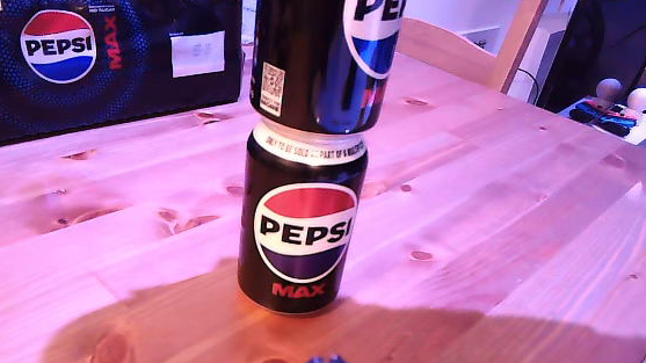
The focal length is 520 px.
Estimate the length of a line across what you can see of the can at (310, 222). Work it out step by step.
Physical size ≈ 5.9 cm
Endpoints: (242, 212), (351, 229)
Apparent size = √((351 − 242)² + (229 − 212)²) = 110 px
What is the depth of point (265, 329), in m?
0.31
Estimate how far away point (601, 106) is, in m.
2.27
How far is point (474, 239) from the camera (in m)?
0.42
